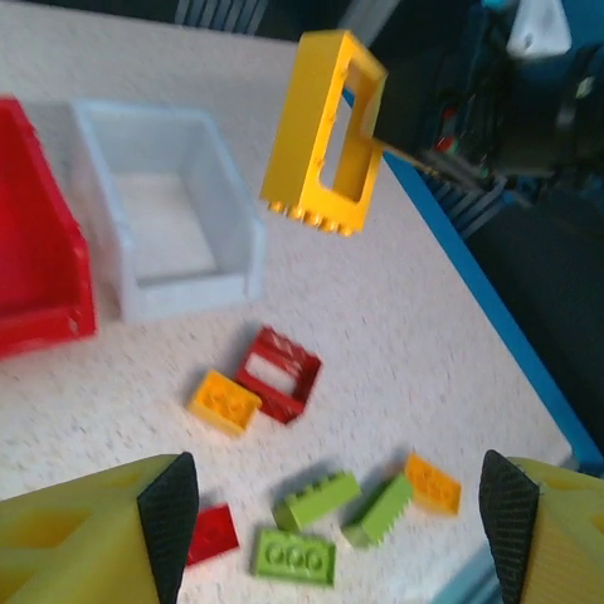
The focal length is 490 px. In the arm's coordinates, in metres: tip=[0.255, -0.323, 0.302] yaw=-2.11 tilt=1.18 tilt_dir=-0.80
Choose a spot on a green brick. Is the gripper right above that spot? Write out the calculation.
Green brick: at (287, 556)
Where the gripper would land: (91, 595)
Offset right in the picture ≈ 0.125 m
Offset up in the picture ≈ 0.032 m
Picture right, in the arm's axes = (cos(yaw), sin(yaw)) = (cos(-2.11), sin(-2.11)) = (-0.513, -0.858)
Picture up, in the arm's axes = (-sin(yaw), cos(yaw)) = (0.858, -0.513)
Move = offset right × picture right + offset up × picture up = 0.125 × (-0.513, -0.858) + 0.032 × (0.858, -0.513) = (-0.037, -0.124) m
Target = tip + move = (0.255, -0.323) + (-0.037, -0.124) = (0.218, -0.447) m
Length of the move = √((-0.037)² + (-0.124)²) = 0.129 m
Lined up (within 0.02 m)? 0.129 ≥ 0.02, so no
